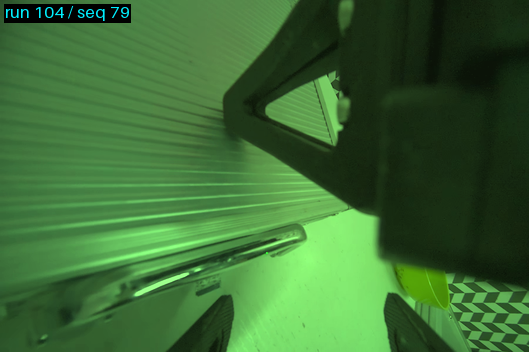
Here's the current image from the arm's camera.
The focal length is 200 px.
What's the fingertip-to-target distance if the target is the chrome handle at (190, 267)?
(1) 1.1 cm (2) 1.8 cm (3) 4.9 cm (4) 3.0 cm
(3) 4.9 cm
